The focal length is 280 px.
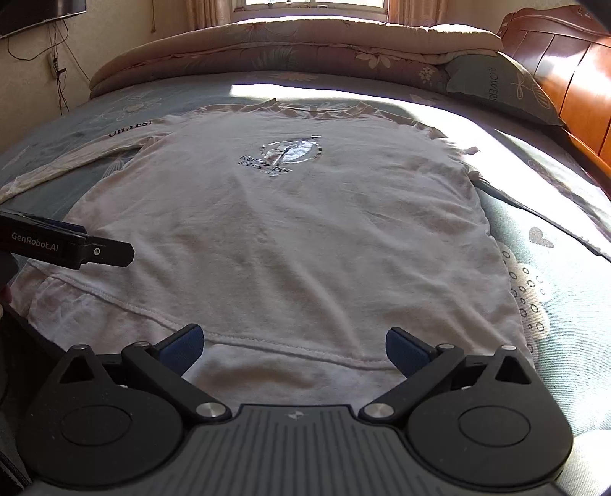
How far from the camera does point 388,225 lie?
240 mm

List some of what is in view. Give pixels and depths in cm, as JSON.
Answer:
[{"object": "green pillow", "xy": [500, 84], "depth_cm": 56.3}, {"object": "folded quilt", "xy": [290, 46], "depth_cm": 79.4}]

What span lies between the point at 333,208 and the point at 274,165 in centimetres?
10.2

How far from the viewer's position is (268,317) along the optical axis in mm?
179

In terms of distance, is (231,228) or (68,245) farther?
(231,228)

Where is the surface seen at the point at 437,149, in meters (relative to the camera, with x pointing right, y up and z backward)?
(0.207, 0.165, -0.355)

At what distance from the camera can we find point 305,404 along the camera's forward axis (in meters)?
0.141

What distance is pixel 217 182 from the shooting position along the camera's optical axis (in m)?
0.286

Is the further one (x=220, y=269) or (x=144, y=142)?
(x=144, y=142)

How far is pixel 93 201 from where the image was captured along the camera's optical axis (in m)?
0.277

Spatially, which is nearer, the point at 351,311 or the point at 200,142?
the point at 351,311

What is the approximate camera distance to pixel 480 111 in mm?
610

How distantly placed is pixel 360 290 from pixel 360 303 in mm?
11

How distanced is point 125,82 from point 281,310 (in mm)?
1414

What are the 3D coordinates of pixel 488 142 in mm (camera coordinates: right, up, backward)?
(384, 239, -430)

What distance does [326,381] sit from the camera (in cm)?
14.9

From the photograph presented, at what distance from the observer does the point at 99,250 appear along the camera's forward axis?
0.164 meters

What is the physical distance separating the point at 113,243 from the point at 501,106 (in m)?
0.999
